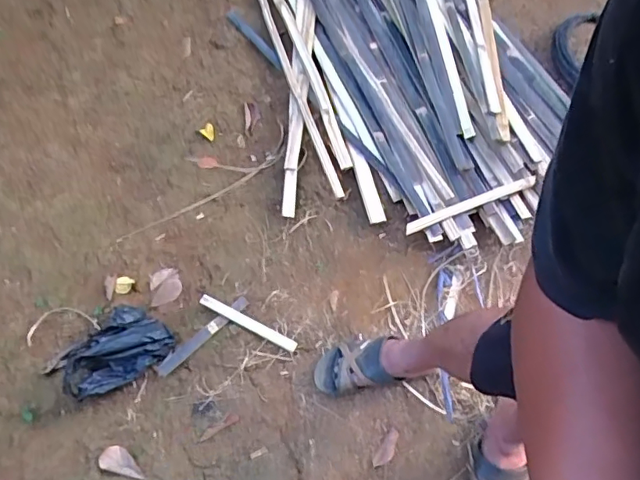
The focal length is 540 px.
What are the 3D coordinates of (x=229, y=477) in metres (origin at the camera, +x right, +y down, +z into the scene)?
(-0.184, 0.484, 1.097)

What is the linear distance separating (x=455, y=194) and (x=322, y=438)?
0.63 m

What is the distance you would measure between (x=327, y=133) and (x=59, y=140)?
2.331ft

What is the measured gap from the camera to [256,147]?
4.690 feet

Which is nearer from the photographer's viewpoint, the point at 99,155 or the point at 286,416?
the point at 286,416

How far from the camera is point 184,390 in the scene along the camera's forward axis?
1181 millimetres

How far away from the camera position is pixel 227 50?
1592 mm

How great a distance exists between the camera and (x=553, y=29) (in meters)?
1.58

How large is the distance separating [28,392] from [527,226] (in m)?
1.21

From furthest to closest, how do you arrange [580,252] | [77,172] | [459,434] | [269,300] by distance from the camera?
1. [77,172]
2. [269,300]
3. [459,434]
4. [580,252]

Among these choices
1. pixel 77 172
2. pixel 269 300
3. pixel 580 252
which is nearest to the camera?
pixel 580 252

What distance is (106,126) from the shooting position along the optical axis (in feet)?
4.83

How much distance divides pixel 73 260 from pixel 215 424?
1.775 feet

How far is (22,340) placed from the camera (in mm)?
1247

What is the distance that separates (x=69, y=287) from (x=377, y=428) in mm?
796

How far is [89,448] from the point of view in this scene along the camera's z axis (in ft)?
3.73

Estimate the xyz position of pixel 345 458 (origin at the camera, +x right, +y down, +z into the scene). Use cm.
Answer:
(5.2, 45.7, 112.3)

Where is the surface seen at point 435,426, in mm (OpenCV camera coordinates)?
(247, 399, 1145)

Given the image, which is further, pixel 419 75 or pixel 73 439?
pixel 419 75

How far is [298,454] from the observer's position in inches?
44.03

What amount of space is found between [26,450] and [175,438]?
12.64 inches

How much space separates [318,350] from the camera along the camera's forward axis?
1.22 meters

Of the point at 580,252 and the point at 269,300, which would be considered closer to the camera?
the point at 580,252
